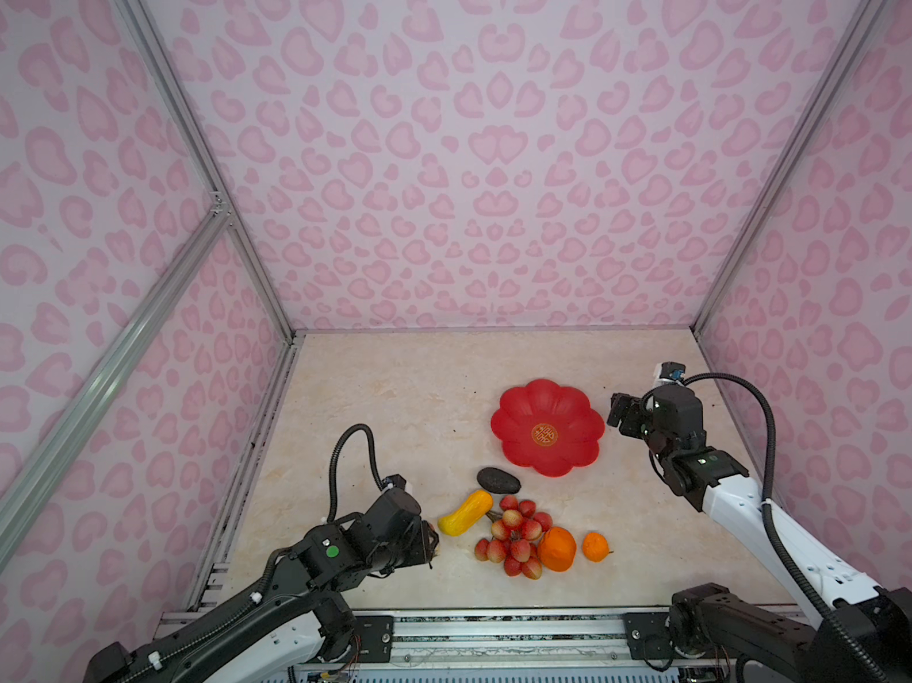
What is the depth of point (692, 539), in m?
0.856
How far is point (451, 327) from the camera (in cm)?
126.5
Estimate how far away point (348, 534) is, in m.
0.598
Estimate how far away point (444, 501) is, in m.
0.914
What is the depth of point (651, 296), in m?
1.191
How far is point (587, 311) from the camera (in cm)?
123.5
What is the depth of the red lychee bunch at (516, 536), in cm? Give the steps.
Endpoints: (504, 572), (528, 500)
Real size ≈ 14.3 cm
Size in pixels = √((528 − 504)² + (572 − 500)²) = 76 px
Focal length ≈ 430 px
Depth = focal length × real size ÷ size in pixels = 430 × 14.3 ÷ 76 = 80.9 cm
